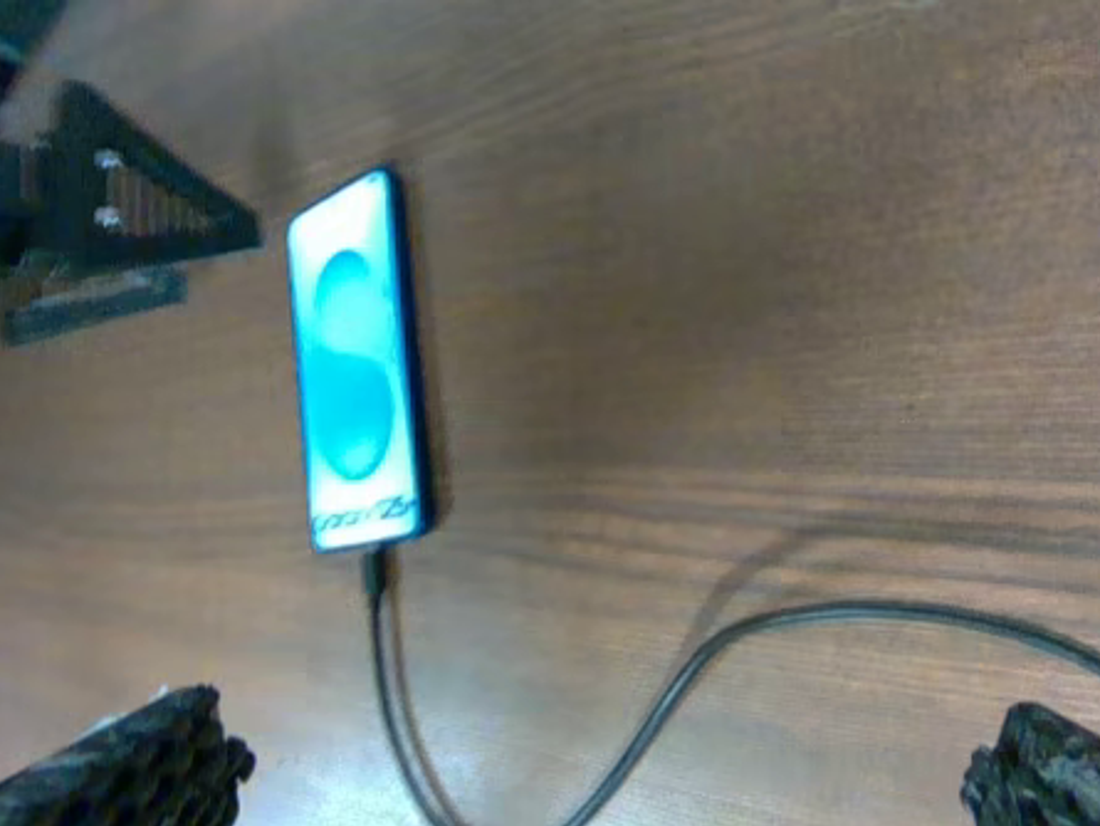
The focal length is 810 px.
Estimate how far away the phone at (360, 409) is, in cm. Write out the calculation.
Real span ~ 15.8 cm
Edges: (338, 190), (374, 545)
Span in pixels = sqrt((374 - 338)**2 + (545 - 190)**2) = 357 px
Depth = focal length * real span / span in pixels = 810 * 15.8 / 357 = 35.8 cm
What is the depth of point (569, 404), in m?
0.293
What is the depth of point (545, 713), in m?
0.294
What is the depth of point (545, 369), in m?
0.299
